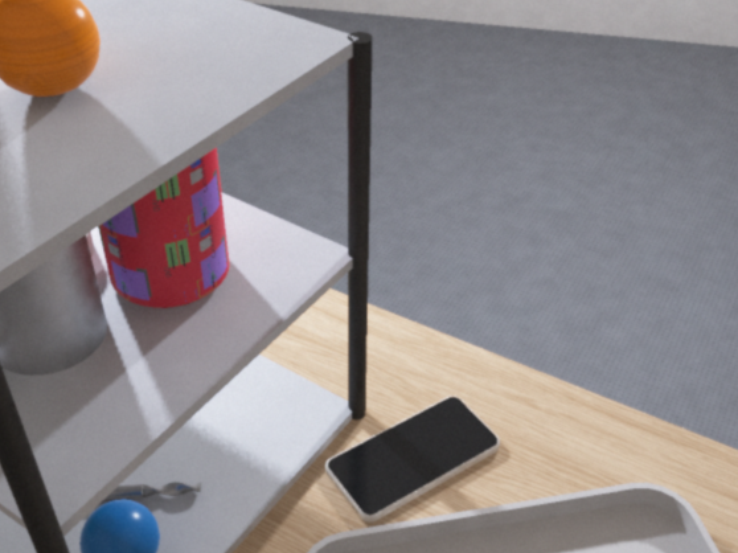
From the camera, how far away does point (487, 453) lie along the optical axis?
0.760m

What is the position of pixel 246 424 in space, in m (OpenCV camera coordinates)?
(-0.106, 0.128, 0.776)

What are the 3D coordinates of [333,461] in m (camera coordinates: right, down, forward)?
(-0.029, 0.155, 0.749)

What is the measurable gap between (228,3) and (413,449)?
1.281 ft

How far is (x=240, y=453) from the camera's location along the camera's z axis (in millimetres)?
753

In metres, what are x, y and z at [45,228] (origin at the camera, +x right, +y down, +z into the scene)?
(-0.149, -0.022, 0.412)

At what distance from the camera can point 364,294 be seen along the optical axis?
0.698 metres

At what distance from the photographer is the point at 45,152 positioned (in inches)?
18.08

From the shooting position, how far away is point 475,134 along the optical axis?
2.930m

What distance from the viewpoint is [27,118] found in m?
0.485

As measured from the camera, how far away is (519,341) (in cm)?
220.3

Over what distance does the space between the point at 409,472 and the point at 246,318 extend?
215mm

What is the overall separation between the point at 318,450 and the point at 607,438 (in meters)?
0.253

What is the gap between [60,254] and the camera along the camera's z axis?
1.754 feet

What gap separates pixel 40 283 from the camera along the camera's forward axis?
1.755 feet
